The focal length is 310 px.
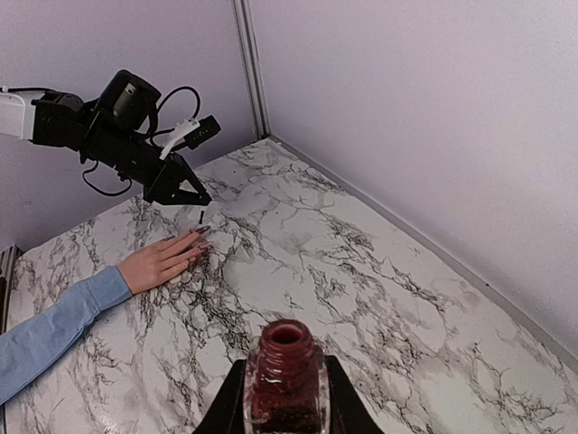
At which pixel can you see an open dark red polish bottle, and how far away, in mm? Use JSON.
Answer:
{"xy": [286, 371], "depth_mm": 76}

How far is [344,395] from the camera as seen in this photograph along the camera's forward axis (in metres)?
0.072

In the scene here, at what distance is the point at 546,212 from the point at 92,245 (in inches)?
29.26

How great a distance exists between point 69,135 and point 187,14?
42.8 centimetres

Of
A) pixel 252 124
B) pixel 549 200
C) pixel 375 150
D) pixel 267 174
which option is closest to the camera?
pixel 549 200

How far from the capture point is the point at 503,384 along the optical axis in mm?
261

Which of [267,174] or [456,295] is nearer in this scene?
[456,295]

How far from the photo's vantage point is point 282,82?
65.9cm

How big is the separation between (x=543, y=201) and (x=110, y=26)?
0.793 meters

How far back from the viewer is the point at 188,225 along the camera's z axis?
55.4 cm

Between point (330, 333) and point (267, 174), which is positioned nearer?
point (330, 333)

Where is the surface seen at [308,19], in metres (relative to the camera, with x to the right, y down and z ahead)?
(0.049, -0.348, 0.483)

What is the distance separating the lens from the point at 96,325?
1.309ft

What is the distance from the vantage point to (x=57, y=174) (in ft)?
1.938

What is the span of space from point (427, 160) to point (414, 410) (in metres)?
0.329

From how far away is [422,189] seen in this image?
444 millimetres

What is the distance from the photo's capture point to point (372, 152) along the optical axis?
20.15 inches

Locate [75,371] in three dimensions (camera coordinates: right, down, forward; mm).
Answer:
(-294, 224, 340)

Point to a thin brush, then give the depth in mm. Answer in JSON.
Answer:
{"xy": [201, 216], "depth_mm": 566}
